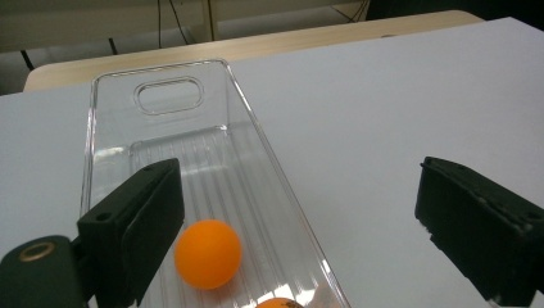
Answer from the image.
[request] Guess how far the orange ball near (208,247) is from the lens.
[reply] about 158 mm
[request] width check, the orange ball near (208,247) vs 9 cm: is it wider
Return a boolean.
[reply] false
